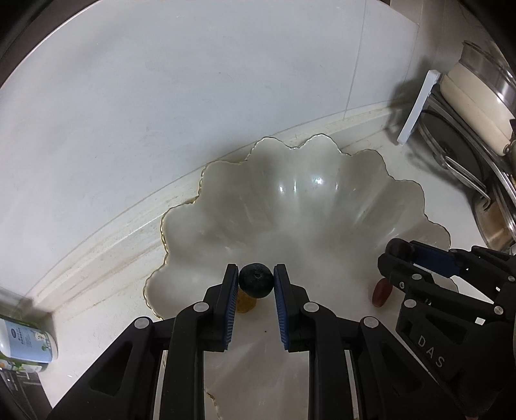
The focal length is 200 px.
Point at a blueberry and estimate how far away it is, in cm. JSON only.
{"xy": [255, 277], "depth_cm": 11.3}
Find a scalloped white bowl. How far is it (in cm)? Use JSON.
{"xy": [319, 210], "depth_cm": 21.7}
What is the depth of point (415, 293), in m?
0.077
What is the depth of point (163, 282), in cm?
14.2
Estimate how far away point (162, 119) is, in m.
0.129
